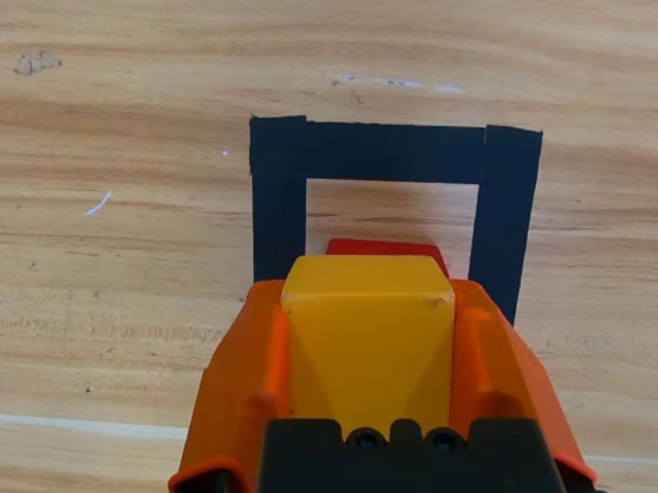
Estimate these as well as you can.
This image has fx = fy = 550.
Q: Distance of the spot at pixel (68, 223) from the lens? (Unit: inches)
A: 8.3 in.
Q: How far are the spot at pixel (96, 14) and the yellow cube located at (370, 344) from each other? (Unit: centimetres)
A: 15.0 cm.
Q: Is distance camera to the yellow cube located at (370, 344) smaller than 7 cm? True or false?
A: False.
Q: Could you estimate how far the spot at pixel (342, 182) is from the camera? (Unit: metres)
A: 0.199 m.
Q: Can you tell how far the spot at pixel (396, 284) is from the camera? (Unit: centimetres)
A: 12.9 cm.
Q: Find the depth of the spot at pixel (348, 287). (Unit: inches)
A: 5.0 in.
